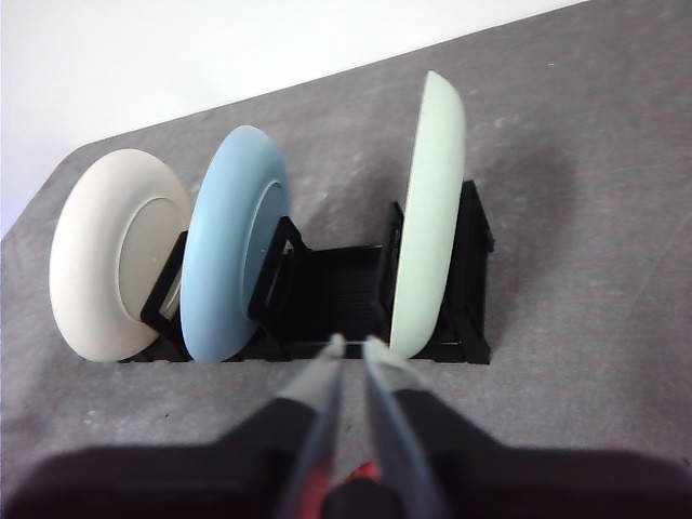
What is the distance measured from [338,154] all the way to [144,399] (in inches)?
14.09

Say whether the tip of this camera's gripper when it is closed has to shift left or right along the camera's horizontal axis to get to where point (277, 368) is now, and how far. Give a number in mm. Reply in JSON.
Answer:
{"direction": "left", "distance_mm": 72}

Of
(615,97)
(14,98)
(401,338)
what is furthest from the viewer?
(14,98)

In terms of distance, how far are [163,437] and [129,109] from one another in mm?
659

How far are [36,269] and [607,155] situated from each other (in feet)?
2.60

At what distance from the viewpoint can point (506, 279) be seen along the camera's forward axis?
16.11 inches

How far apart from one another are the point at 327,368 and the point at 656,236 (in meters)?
0.36

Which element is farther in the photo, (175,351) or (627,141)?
(175,351)

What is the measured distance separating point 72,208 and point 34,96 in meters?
0.69

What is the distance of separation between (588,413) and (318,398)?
0.29 m

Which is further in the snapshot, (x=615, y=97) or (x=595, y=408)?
(x=615, y=97)

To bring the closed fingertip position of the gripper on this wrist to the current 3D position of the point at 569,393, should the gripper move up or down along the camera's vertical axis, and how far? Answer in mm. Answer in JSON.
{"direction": "down", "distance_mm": 67}

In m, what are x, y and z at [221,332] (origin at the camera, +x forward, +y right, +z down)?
(0.362, -0.099, 0.055)

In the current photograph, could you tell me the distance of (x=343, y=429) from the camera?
38.9 centimetres

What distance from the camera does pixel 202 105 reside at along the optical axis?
2.799ft

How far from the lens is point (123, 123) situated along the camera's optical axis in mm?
923

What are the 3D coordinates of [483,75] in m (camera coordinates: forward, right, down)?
(0.589, 0.156, -0.221)

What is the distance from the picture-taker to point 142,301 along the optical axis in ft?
1.49

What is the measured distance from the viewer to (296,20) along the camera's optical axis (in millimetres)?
693

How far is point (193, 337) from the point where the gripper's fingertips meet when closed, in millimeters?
241

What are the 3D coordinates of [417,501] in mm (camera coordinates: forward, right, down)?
(81, 10, 40)

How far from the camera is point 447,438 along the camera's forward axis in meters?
0.08

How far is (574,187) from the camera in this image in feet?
1.43

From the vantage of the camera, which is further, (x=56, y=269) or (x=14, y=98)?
(x=14, y=98)

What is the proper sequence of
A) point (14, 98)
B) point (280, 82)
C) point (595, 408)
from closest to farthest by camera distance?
point (595, 408) → point (280, 82) → point (14, 98)

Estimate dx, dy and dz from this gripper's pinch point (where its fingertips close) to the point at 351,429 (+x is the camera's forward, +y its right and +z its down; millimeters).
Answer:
(253, -2, 110)

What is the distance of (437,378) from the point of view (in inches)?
15.05
